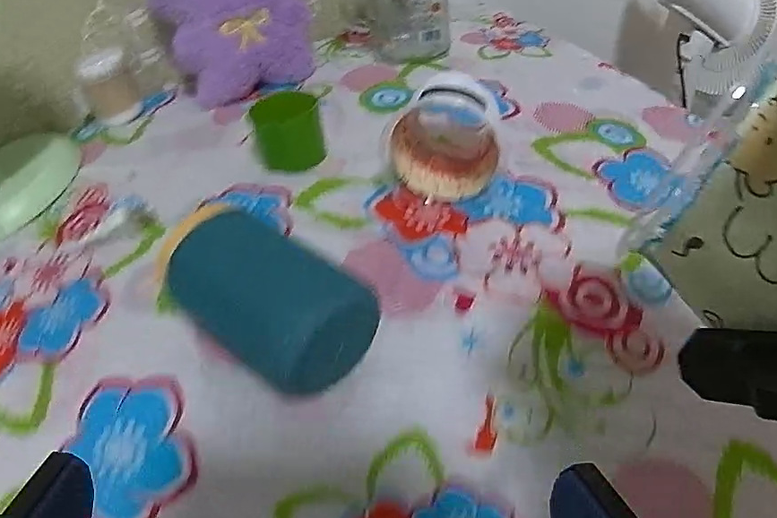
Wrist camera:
With x increasing rightward, is the step dx from the image centre to the white fan positive?
Answer:
yes
If the white fan were pushed to the left in the image, would it end up nearer the photo's centre?
Answer:
yes
